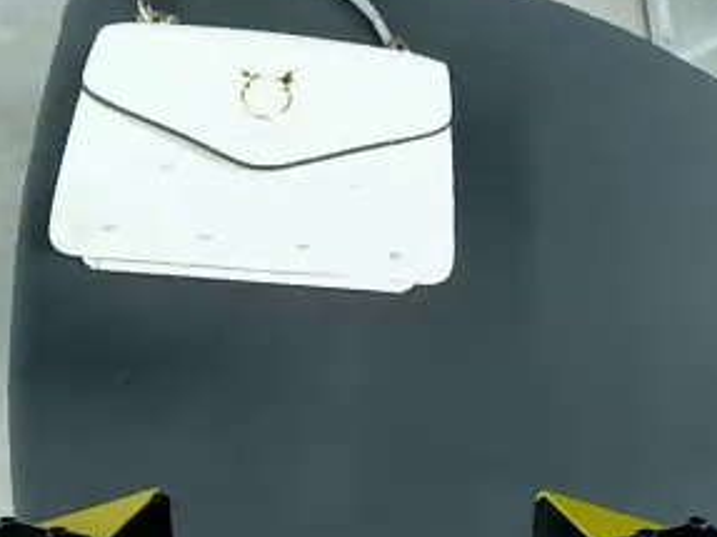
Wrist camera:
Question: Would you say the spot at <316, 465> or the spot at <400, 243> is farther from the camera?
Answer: The spot at <316, 465>.

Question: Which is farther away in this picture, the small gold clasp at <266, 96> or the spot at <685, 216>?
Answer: The spot at <685, 216>.

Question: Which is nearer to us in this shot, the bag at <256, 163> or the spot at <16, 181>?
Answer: The bag at <256, 163>.

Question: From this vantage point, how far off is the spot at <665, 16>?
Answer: 132.4cm.

